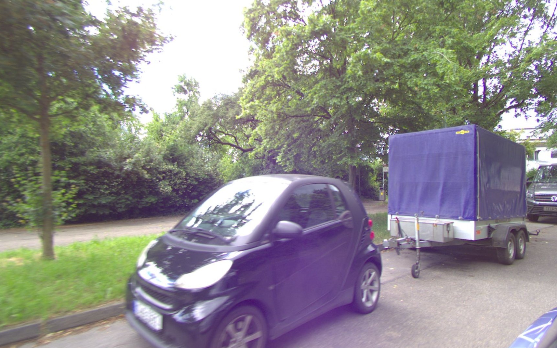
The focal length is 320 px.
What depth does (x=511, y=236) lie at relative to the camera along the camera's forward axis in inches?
231

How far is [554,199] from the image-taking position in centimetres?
1156

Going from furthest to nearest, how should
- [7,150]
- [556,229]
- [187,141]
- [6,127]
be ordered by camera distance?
[187,141] → [7,150] → [556,229] → [6,127]

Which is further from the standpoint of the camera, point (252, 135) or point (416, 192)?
point (252, 135)

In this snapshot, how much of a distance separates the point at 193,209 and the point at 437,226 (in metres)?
4.05

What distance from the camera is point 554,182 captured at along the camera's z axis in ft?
39.4

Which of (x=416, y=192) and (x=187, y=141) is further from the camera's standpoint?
(x=187, y=141)

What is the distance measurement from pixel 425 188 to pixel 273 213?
328 centimetres

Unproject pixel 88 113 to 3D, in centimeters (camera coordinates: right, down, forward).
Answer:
(-352, -109, 591)

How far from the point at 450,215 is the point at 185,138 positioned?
1494cm

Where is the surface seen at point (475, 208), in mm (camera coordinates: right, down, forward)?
(3233, 545, 5389)

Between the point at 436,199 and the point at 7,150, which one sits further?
the point at 7,150

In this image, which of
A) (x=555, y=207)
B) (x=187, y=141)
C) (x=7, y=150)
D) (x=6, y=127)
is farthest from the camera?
(x=187, y=141)

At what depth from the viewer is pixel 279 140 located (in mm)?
12656

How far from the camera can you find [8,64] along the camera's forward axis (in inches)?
143

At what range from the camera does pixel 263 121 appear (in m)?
9.97

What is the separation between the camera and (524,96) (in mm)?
18021

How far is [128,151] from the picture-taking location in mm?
13880

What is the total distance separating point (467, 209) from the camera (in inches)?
216

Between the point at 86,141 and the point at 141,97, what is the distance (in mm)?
8279

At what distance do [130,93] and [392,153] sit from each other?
5148 mm

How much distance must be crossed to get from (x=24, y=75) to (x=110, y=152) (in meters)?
7.68

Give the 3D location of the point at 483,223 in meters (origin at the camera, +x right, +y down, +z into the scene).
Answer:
(3.52, 0.82, 5.63)
